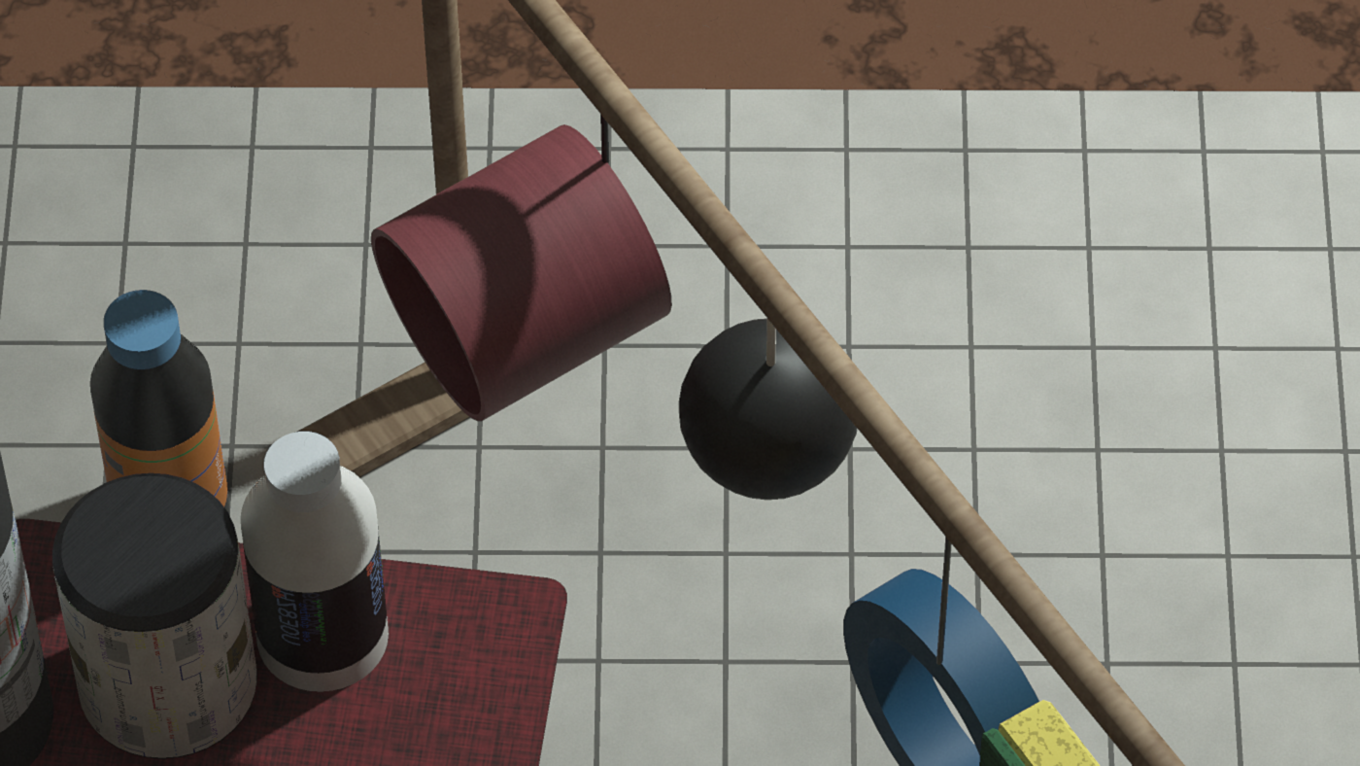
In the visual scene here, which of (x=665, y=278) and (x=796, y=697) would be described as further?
(x=796, y=697)

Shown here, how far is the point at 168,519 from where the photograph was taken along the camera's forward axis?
2.04 metres

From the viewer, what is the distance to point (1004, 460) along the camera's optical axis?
2192mm

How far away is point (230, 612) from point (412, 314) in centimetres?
16.7

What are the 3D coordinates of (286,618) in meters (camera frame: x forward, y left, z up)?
(2.083, 0.160, -0.096)

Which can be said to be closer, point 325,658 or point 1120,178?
point 325,658

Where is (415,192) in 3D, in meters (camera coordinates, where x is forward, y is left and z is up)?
(2.271, 0.117, 0.084)

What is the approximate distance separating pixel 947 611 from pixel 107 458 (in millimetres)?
421

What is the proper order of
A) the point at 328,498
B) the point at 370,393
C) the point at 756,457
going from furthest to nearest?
the point at 370,393 → the point at 328,498 → the point at 756,457

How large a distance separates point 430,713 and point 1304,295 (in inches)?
16.97

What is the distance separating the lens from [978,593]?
2.15 metres

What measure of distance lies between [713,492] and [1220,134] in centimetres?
29.5

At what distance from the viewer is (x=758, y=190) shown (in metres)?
2.27

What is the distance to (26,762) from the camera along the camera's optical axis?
2.10m

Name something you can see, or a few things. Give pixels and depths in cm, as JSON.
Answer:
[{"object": "can", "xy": [155, 614], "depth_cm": 202.1}, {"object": "ball", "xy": [760, 417], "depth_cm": 185.2}]

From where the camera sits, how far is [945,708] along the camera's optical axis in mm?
1942

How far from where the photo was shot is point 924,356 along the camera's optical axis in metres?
2.22

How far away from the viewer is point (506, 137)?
2.29 metres
